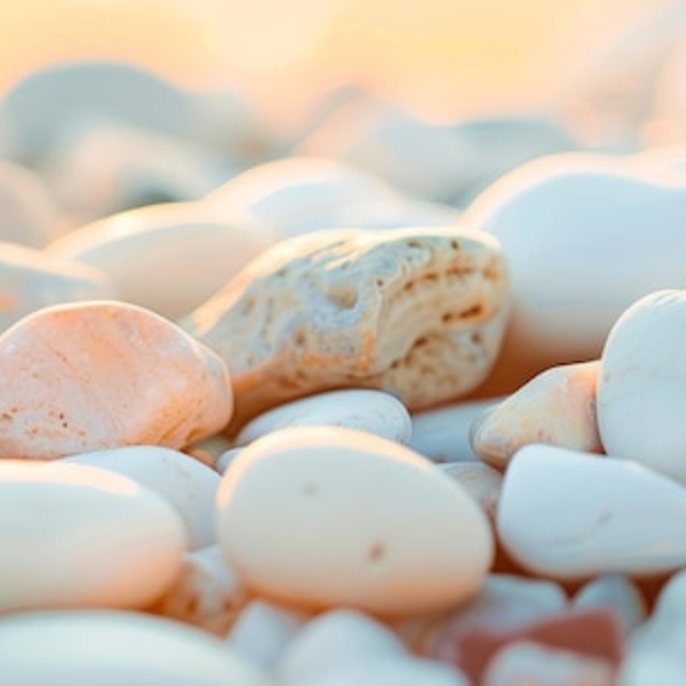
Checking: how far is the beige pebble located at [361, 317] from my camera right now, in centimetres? Depth: 35.5 centimetres.
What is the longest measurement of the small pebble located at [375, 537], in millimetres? It comes to about 33 millimetres.
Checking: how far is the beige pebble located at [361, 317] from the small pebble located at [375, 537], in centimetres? Estimated: 8.0 centimetres.
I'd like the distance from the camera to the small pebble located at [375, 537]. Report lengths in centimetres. About 27.9 centimetres.
